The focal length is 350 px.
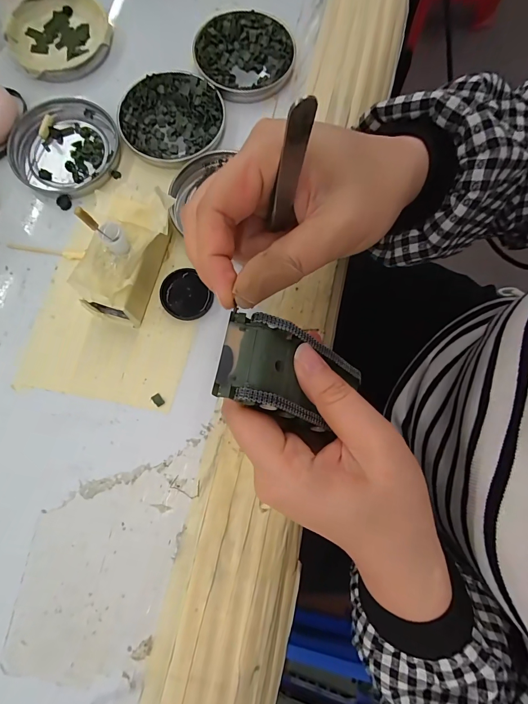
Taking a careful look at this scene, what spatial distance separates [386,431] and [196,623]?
0.158 m

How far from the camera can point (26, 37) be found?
289 millimetres

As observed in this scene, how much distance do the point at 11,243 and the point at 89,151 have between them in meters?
0.091

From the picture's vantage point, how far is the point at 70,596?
199 mm

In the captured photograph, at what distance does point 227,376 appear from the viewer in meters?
0.155

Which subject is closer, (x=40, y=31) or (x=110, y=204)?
(x=110, y=204)

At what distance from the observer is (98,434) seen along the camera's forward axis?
8.68 inches

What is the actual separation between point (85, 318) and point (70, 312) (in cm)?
1.2

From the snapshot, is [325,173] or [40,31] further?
[40,31]

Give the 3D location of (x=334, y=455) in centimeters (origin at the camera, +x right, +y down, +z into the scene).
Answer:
(3.3, 4.9, 16.1)

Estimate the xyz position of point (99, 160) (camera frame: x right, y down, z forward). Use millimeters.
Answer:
(-125, -144, 264)

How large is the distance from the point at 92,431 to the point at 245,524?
11.5 centimetres

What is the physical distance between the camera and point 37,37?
0.952 feet

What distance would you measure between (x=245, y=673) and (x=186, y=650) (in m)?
0.036

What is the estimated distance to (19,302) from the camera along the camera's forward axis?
0.240 m

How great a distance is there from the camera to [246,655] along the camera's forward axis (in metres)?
0.192

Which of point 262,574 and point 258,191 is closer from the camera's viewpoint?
point 258,191

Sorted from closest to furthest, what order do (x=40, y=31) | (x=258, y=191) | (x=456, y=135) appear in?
(x=258, y=191)
(x=456, y=135)
(x=40, y=31)

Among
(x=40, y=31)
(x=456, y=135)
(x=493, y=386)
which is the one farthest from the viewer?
(x=40, y=31)

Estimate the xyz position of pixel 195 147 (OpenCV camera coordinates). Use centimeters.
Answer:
(-5.2, -15.3, 26.4)

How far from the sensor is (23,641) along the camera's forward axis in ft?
0.633

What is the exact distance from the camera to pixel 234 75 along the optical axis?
0.286m

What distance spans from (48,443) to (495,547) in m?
0.267
